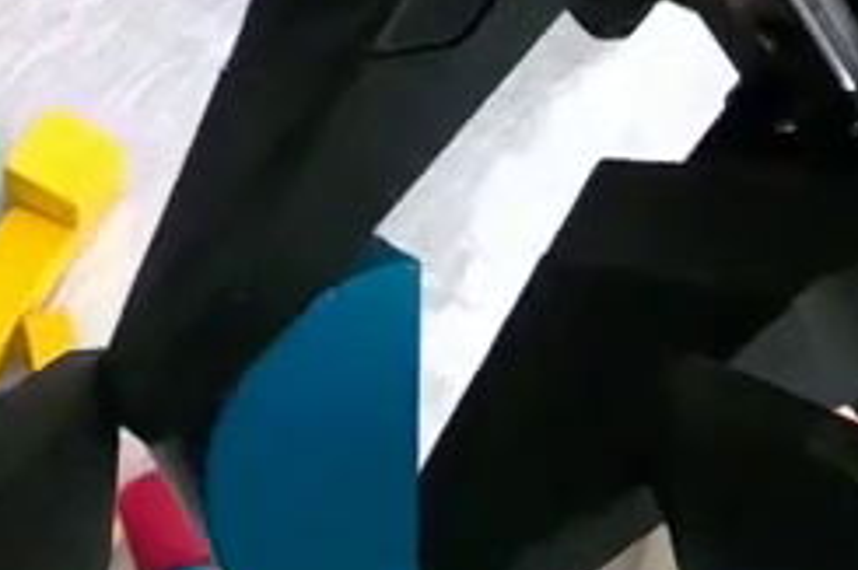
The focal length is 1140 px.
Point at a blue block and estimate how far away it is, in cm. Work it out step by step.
Pixel: (320, 445)
Opposite edges: (208, 448), (418, 451)
Size in the image = sqrt((418 - 208)^2 + (451 - 448)^2) = 210 px
Real size ≈ 1.9 cm
Depth = focal length * real size / size in the image = 1140 * 1.9 / 210 = 10.3 cm
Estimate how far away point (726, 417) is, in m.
0.091
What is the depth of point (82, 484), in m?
0.096
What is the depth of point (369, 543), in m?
0.100
